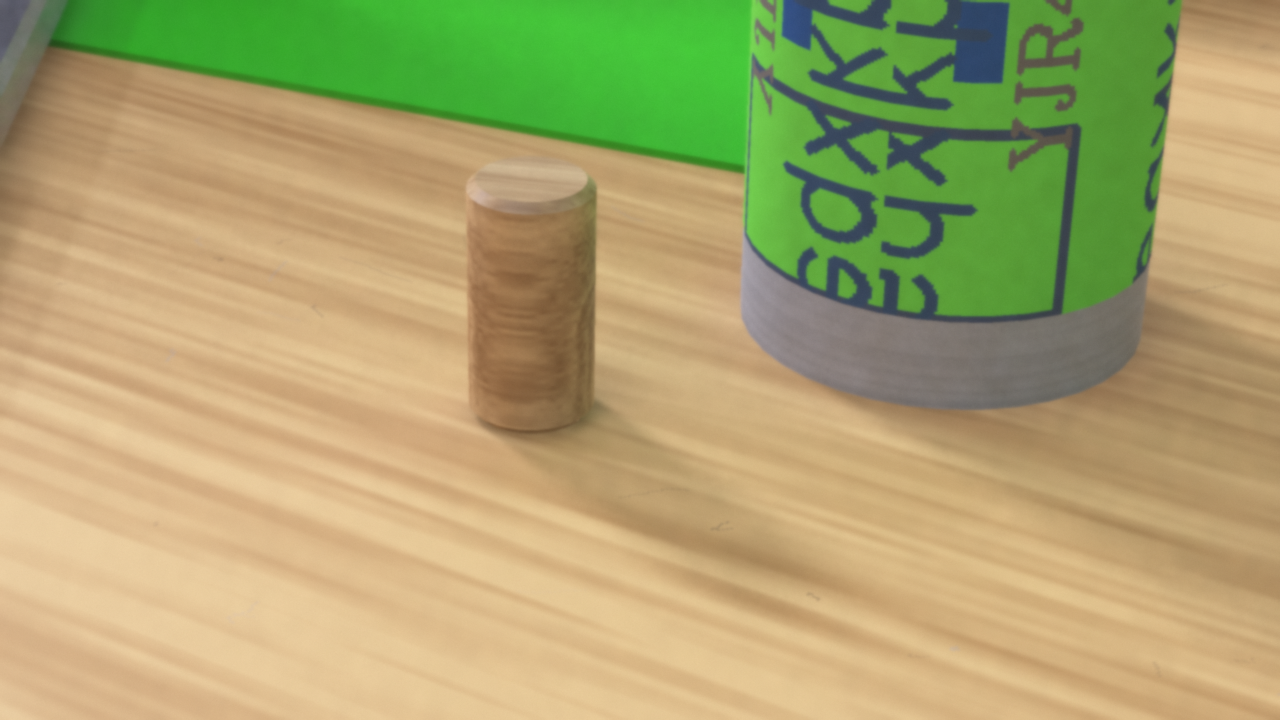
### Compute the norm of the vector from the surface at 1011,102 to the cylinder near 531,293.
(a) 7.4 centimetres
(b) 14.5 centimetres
(a) 7.4 centimetres

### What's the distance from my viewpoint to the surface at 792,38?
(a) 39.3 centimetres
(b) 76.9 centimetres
(a) 39.3 centimetres

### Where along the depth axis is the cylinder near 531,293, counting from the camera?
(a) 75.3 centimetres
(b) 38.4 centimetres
(b) 38.4 centimetres

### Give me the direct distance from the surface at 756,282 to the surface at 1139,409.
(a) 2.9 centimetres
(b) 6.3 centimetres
(b) 6.3 centimetres

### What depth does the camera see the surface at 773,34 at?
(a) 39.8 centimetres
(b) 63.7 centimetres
(a) 39.8 centimetres

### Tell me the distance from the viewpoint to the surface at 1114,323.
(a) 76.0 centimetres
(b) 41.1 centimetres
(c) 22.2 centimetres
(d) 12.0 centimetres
(b) 41.1 centimetres

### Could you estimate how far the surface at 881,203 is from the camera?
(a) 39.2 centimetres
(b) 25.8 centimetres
(a) 39.2 centimetres

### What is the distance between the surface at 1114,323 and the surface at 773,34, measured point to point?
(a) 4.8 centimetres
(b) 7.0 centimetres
(b) 7.0 centimetres

